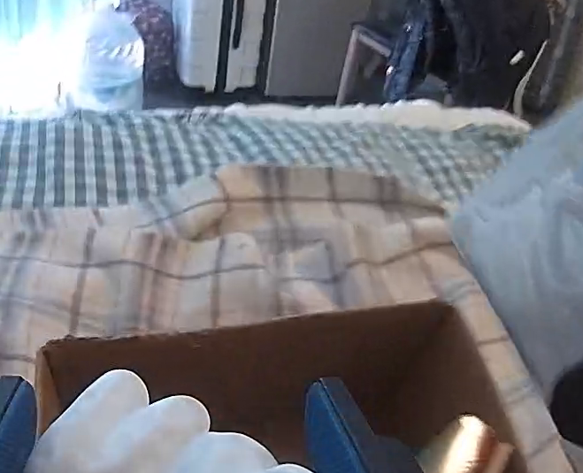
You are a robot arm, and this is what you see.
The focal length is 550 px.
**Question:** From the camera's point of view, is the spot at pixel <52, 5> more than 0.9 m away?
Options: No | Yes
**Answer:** Yes

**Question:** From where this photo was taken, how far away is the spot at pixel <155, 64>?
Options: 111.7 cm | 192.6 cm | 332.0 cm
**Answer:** 192.6 cm

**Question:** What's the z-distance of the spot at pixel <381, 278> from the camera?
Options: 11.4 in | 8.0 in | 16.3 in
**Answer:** 16.3 in

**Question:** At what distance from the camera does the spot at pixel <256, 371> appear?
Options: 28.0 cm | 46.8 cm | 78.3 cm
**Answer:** 28.0 cm

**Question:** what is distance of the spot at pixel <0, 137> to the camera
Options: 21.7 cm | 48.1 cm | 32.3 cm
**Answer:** 48.1 cm

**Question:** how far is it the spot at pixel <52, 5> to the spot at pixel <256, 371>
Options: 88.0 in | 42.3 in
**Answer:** 88.0 in

